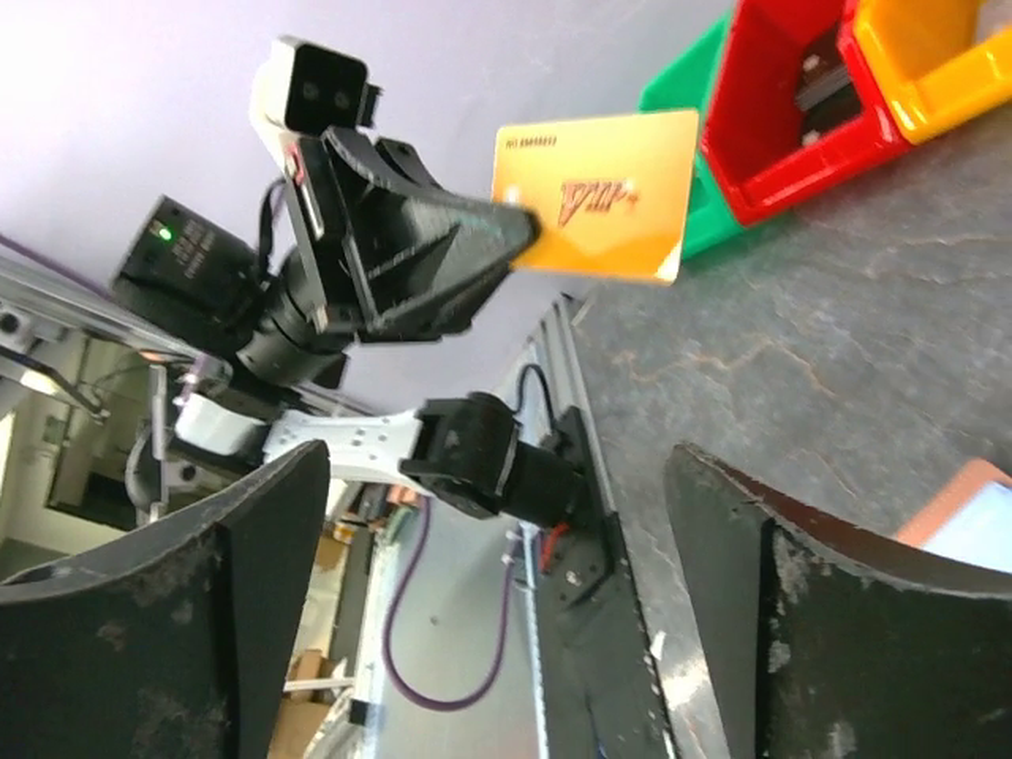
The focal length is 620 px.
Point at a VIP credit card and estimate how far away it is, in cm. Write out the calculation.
Position in the image: (606, 182)
Edges: (583, 274), (599, 119)
Size in the image = √((599 − 583)² + (274 − 119)²) = 156 px
Real size ≈ 5.3 cm
Depth = focal length × real size ÷ size in the image = 620 × 5.3 ÷ 156 = 21.1 cm
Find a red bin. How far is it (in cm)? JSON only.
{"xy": [767, 173], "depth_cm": 39.9}
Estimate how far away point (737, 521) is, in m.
0.105
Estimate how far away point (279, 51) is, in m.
0.298
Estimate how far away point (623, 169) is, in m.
0.207
